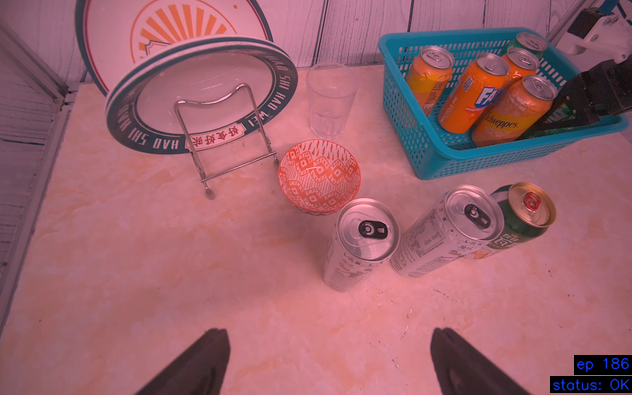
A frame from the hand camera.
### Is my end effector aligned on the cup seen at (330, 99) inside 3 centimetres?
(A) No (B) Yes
(A) No

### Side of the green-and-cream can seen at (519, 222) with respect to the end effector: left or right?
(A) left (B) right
(B) right

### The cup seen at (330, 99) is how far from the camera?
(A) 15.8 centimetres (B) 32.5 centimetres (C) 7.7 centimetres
(B) 32.5 centimetres

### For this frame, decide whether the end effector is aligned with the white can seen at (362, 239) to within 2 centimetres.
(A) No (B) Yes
(A) No

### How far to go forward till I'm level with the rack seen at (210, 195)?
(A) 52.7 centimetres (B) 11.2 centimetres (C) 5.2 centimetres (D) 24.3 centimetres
(D) 24.3 centimetres

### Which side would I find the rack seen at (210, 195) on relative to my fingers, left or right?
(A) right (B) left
(B) left

